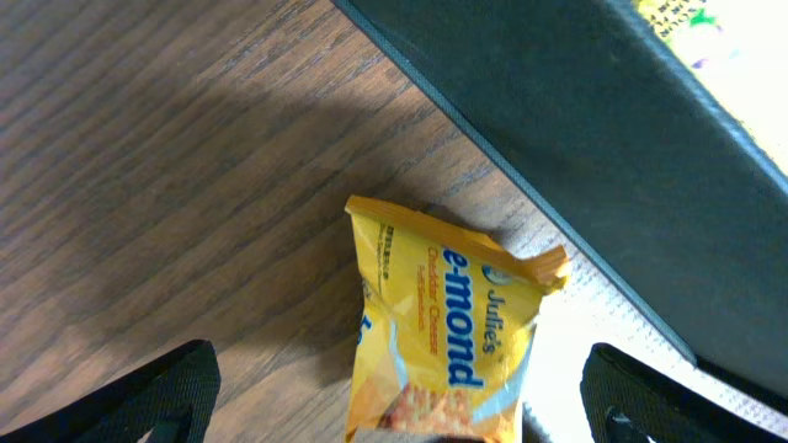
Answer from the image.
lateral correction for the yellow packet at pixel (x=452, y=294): right
